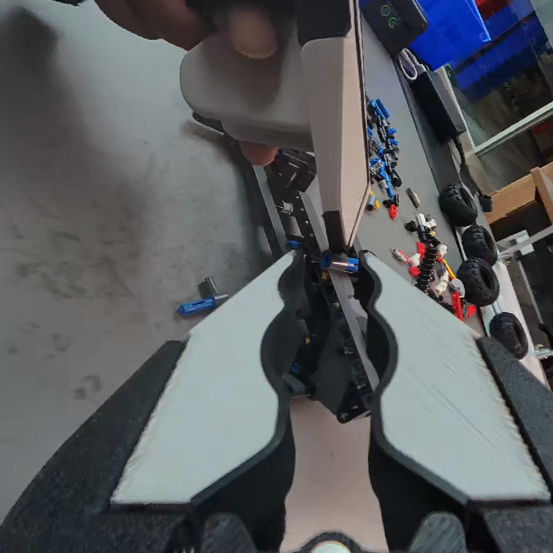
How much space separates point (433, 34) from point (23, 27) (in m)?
0.646

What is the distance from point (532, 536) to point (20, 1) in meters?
0.262

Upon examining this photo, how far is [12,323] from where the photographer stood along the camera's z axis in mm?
151

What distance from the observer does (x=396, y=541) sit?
215 mm

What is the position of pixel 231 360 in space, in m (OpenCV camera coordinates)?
(-0.009, 0.018, 0.090)

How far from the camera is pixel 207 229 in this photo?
0.225 m

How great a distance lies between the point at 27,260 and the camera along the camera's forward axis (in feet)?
0.530

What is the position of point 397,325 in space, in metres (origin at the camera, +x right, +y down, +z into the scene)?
(0.030, 0.012, 0.096)

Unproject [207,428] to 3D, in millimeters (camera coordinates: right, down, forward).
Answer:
(-12, 27, 75)

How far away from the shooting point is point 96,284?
174 millimetres

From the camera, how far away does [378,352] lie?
0.330ft

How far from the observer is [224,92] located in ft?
0.471

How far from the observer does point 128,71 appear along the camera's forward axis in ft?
0.764

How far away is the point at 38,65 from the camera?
0.653 ft
